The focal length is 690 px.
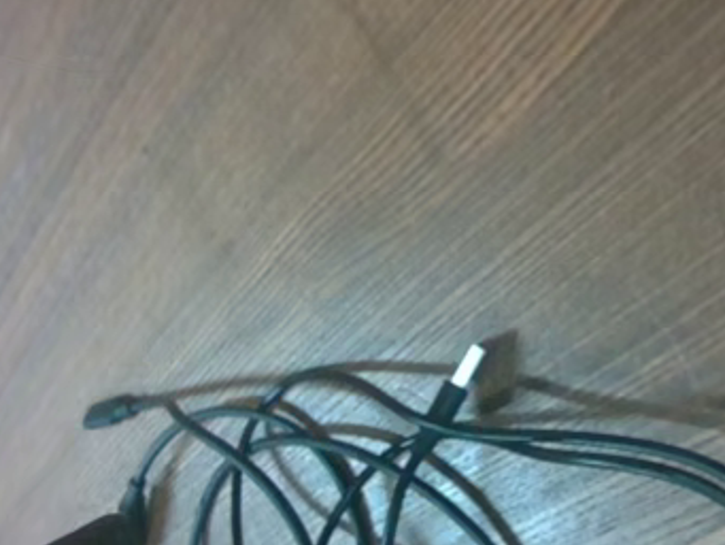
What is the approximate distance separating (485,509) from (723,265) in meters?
0.099

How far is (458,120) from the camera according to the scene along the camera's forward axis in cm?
20.6

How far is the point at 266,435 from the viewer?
0.865 ft

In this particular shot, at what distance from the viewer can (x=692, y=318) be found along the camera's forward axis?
0.160 metres

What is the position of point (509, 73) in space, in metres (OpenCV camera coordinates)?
(0.042, -0.057, 0.194)

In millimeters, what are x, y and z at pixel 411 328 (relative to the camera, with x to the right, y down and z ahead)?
(16, 18, 219)

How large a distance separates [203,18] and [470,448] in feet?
0.645

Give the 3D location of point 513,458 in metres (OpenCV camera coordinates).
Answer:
(0.044, 0.054, 0.194)

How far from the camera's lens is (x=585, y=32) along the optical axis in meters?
0.179

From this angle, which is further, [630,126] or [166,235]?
[166,235]

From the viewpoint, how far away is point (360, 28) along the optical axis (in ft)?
0.760

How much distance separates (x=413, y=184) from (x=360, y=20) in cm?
5.9

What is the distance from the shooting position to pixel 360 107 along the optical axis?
232mm

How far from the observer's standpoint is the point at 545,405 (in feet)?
0.613

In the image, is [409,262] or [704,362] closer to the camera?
[704,362]

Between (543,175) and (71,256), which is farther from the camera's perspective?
(71,256)

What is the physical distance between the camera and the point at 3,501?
0.408m

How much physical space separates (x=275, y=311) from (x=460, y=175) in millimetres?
92

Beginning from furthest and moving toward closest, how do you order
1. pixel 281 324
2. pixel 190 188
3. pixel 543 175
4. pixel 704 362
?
pixel 190 188 > pixel 281 324 > pixel 543 175 > pixel 704 362

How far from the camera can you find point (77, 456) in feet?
1.164

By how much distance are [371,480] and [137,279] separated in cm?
14.8

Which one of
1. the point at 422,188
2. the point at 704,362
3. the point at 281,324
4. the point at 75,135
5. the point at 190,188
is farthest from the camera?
the point at 75,135

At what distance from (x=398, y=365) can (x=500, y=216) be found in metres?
0.060
